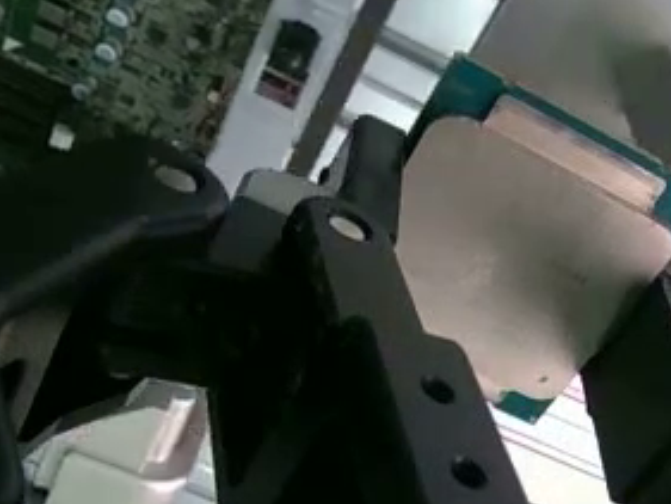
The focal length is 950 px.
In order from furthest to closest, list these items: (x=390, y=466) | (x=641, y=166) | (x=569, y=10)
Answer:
(x=569, y=10), (x=641, y=166), (x=390, y=466)

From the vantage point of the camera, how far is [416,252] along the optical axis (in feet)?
0.46

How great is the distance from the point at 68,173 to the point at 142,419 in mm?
188

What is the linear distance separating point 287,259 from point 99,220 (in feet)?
0.07

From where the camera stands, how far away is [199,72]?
0.38 m

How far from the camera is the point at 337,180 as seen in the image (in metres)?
0.13

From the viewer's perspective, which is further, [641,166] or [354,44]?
[354,44]

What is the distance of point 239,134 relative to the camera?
0.22 metres

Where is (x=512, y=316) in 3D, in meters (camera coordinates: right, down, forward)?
(0.028, 0.010, 0.145)

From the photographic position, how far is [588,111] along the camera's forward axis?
1.243 feet

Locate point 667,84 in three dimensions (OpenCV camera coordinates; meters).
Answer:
(0.125, -0.063, 0.345)

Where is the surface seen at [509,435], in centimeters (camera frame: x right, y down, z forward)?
(9.0, 9.5, 47.9)

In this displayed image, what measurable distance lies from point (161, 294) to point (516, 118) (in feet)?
0.18

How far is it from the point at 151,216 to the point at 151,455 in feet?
0.66

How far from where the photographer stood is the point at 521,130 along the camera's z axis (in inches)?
5.14

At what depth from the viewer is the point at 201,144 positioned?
1.302 feet

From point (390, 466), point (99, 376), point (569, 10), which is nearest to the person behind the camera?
point (390, 466)

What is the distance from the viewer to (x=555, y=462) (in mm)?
485

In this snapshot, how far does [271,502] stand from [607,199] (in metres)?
0.07

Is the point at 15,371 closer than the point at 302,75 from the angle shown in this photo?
Yes

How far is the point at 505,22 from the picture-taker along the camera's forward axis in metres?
0.37

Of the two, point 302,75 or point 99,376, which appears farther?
point 302,75
